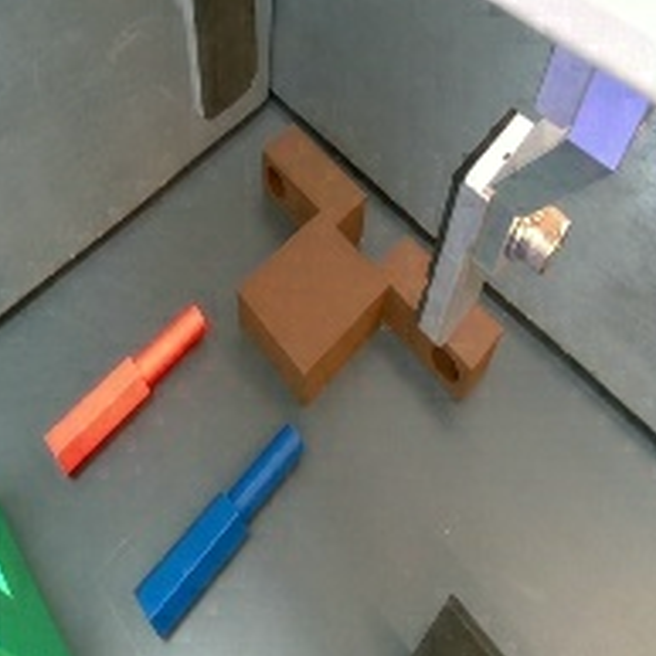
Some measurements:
1. Range to the blue peg at 222,525? Give it in cm.
26.2
2. What is the distance between the camera and the red peg at 127,392? Give it in cm.
29.2
3. Depth estimate for the brown cross-shaped block at 328,297, please. Give it in cm.
31.3
4. Quick one: depth of the spot at 164,311? Give it in cm.
33.8
5. What's the z-distance of the spot at 107,317 from the camera? Give it in cm.
33.3
6. Which one's nearer, the spot at 494,107 or the spot at 161,120?
spot at 494,107
7. Which is closer to where the photo was taken from, the spot at 73,287 or the spot at 440,562?
spot at 440,562
8. The red peg at 127,392 is how far from the brown cross-shaped block at 328,297? Give it in cm.
12.1
